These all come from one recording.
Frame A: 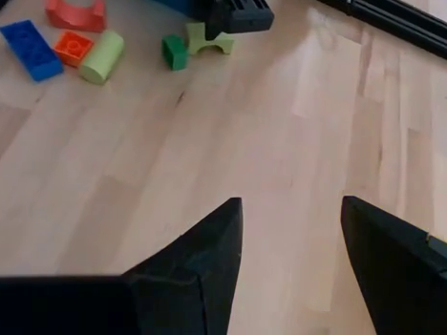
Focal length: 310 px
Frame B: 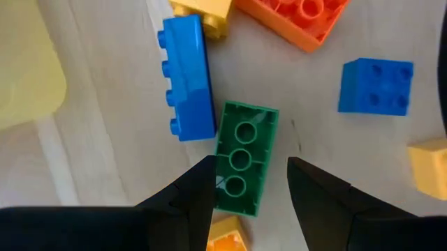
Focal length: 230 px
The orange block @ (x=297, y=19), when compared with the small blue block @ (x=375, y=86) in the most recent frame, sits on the left.
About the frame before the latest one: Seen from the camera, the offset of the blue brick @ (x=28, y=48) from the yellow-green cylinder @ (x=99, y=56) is 6.7 centimeters left, 0.2 centimeters up and 1.9 centimeters back.
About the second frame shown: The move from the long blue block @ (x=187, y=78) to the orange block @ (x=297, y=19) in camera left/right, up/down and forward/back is 6.1 centimeters right, 3.6 centimeters up and 1.1 centimeters forward.
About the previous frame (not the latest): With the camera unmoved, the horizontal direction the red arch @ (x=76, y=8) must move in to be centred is right.
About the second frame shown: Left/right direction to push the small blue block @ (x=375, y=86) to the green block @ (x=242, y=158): left.
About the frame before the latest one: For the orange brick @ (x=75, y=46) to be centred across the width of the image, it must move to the right.
